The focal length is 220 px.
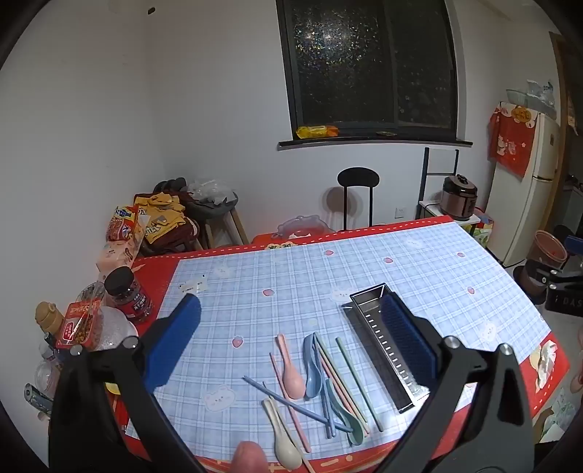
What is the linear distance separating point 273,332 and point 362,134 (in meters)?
1.299

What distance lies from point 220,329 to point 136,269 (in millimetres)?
474

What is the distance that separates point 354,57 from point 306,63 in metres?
0.335

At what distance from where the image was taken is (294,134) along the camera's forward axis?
1269 mm

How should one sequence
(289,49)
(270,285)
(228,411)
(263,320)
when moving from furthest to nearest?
(289,49) → (270,285) → (263,320) → (228,411)

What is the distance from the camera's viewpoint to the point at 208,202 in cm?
113.8

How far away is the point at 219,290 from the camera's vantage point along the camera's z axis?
58.6 cm

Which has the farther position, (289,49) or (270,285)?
(289,49)

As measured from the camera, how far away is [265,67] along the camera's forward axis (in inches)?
40.30

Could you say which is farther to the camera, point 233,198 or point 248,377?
point 233,198

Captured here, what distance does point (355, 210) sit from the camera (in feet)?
5.022

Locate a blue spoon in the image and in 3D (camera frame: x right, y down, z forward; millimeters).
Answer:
(313,367), at (42, 259, 379)

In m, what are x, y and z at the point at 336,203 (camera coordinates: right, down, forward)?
(0.310, -0.212, 1.514)

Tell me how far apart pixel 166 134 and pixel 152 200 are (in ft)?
1.618

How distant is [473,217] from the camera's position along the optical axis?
1.265 m

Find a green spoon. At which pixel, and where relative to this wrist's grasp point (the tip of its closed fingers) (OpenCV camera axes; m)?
(346, 414), offset (0.093, 0.272, 0.149)

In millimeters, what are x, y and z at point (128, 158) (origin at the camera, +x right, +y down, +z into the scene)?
(-828, -386, 871)

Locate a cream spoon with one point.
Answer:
(284, 436)

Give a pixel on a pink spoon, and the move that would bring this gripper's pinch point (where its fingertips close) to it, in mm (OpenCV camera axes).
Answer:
(291, 371), offset (1, 223, 235)

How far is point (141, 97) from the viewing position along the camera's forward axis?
0.922 metres

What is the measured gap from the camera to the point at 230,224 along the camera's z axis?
4.788 ft
